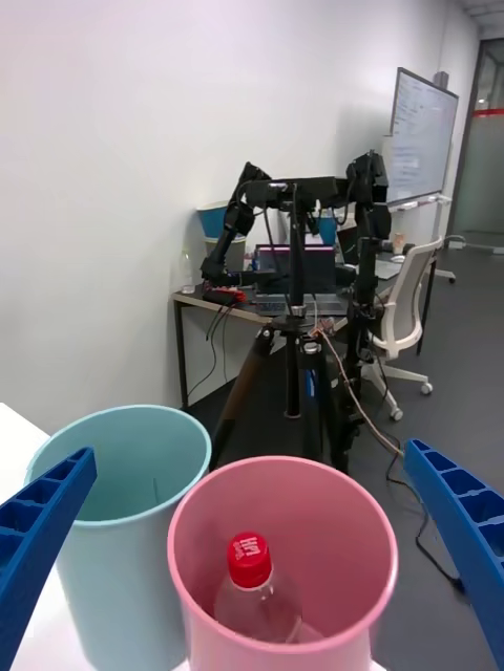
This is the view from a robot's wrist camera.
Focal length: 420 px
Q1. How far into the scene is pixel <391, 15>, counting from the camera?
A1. 302.8 cm

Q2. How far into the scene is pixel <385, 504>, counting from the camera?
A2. 166.7 cm

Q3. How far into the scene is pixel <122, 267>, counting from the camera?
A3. 169.8 cm

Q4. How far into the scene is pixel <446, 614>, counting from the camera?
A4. 126.0 cm

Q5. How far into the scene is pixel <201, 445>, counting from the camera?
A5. 41.3 cm

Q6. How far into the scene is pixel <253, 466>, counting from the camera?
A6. 37.1 cm

